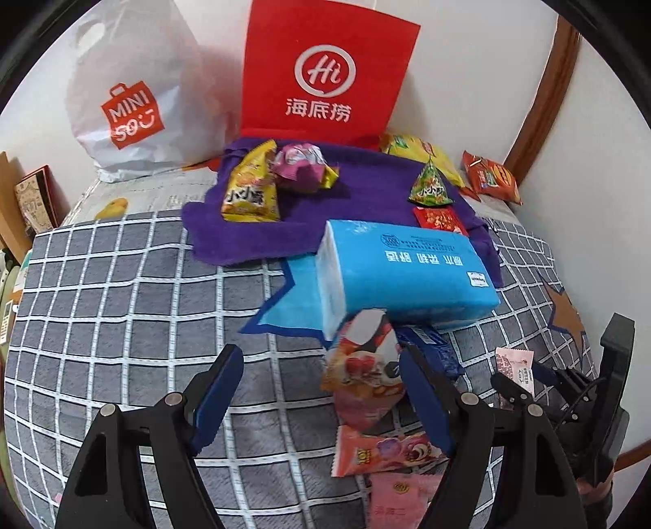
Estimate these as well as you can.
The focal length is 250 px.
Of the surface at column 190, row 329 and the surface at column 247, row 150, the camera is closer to the surface at column 190, row 329.
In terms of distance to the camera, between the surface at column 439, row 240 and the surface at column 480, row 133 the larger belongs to the surface at column 480, row 133.
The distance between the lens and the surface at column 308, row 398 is 17 cm.
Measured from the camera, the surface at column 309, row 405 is 16 cm away.
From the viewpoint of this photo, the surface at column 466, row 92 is 36 cm away.
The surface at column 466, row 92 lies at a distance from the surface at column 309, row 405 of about 64 cm.
